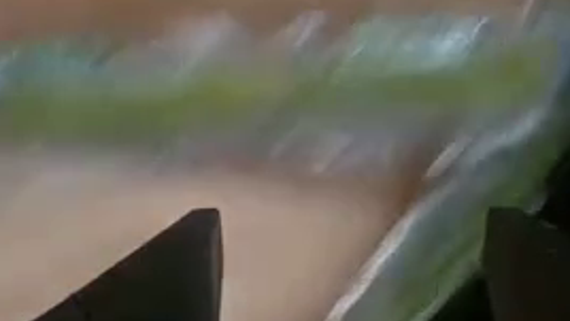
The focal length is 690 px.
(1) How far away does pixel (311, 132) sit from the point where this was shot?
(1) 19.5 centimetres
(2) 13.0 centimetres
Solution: 2
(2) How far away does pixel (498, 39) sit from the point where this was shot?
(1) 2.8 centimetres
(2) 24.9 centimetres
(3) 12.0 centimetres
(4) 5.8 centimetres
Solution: 3
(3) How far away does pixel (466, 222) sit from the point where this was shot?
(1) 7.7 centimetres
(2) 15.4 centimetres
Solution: 2
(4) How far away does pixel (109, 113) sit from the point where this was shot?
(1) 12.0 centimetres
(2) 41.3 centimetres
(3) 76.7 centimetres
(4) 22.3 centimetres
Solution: 1
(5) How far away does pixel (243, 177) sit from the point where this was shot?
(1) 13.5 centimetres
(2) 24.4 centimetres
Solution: 1
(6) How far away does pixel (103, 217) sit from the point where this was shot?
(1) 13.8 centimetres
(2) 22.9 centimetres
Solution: 1
